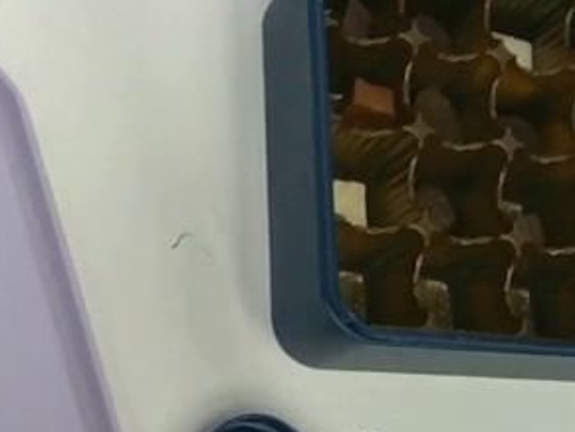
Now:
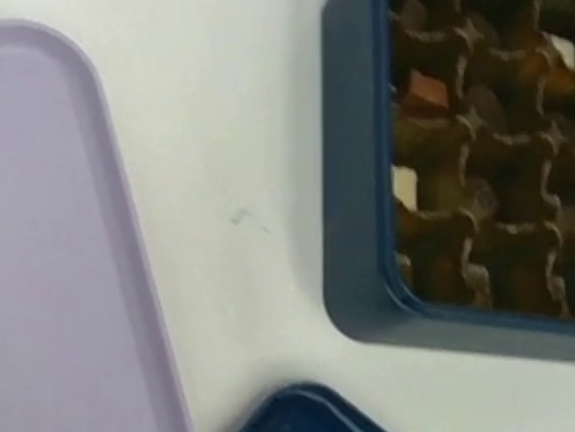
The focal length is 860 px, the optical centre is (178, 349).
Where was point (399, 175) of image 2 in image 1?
[345, 190]
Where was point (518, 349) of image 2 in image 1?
[481, 369]
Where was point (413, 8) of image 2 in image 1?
[356, 13]
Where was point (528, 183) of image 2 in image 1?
[484, 192]
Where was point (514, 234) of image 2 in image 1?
[470, 248]
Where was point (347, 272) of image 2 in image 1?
[294, 295]
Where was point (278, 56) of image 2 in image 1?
[217, 69]
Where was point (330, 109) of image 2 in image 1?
[272, 123]
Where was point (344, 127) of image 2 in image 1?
[285, 142]
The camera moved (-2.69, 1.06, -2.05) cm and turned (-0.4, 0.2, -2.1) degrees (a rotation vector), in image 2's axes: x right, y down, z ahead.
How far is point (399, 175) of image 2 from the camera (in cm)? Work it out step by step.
Match in image 1: (345, 190)
Lens distortion: small
Without the rotation = (345, 190) rotated by (0.4, -0.2, 2.1) degrees = (348, 190)
Disparity in x = 348 - 399 = -51 px
Pixels from centre = 348 - 178 = 170 px
Depth = (focal length × move right - pixels from centre × move ahead) / disparity = (860 × (-2.69) - 170 × (-2.05)) / (-51) = (-2313.4 - (-348.5)) / (-51) = -1964.9 / (-51) = 38.5 cm
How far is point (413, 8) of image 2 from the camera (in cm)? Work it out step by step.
Match in image 1: (356, 13)
Lens distortion: small
Without the rotation = (356, 13) rotated by (0.4, -0.2, 2.1) degrees = (366, 13)
Disparity in x = 366 - 413 = -47 px
Pixels from centre = 366 - 178 = 188 px
Depth = (focal length × move right - pixels from centre × move ahead) / disparity = (860 × (-2.69) - 188 × (-2.05)) / (-47) = (-2313.4 - (-385.4)) / (-47) = -1928 / (-47) = 41.0 cm
